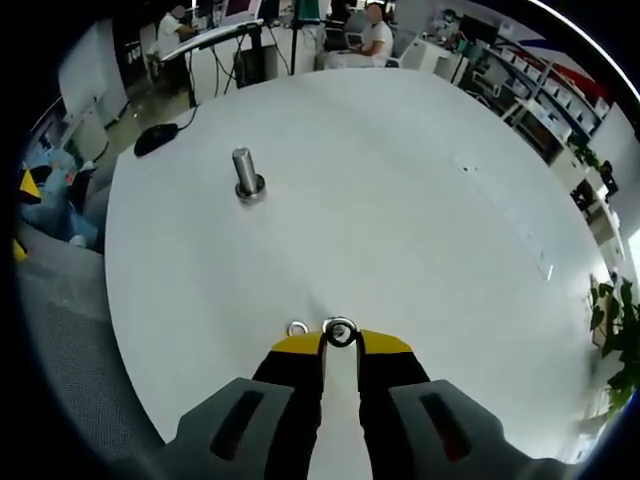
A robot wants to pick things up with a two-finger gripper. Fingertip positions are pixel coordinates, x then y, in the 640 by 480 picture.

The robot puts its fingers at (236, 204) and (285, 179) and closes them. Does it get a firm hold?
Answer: No

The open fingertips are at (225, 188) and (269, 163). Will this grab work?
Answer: Yes

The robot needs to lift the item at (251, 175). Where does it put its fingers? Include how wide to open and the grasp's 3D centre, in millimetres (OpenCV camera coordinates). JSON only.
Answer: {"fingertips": [[229, 181], [263, 166]], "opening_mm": 41, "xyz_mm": [-94, -70, 205]}

